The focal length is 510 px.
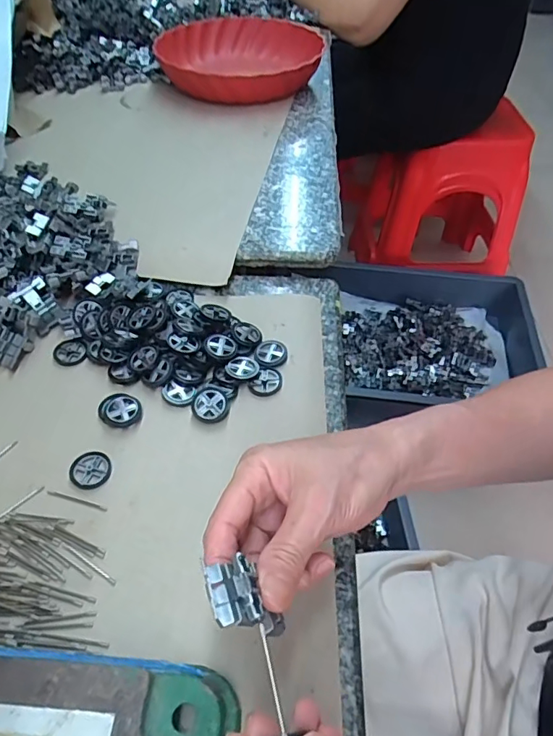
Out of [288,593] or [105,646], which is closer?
[288,593]

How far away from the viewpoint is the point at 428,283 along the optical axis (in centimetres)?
122.8

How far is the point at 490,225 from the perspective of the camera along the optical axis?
1.524 meters

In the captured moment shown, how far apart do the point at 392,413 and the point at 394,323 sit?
0.882ft

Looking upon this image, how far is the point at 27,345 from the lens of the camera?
16.81 inches

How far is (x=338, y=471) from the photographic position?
0.836 feet

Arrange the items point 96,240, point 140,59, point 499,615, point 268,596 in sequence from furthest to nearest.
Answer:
point 140,59 → point 96,240 → point 499,615 → point 268,596

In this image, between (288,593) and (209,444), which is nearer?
(288,593)

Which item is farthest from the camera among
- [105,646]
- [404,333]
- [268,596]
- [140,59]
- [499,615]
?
[404,333]

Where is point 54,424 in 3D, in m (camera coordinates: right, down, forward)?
(-0.166, 0.042, 0.380)

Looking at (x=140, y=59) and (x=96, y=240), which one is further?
(x=140, y=59)

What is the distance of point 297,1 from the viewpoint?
37.27 inches

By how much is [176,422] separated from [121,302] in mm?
130

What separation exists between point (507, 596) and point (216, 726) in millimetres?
286

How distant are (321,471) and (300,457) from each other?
0.045 feet

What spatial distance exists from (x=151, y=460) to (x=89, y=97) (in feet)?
1.998

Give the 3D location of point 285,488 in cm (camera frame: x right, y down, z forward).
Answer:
(0.5, 6.2, 26.0)

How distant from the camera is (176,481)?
35.3cm

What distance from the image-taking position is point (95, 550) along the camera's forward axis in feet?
1.052

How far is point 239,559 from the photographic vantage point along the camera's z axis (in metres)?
0.232

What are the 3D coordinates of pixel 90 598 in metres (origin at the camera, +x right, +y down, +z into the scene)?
(-0.110, 0.138, 0.302)

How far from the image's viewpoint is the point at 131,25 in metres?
0.770

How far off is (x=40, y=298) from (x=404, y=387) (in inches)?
33.11
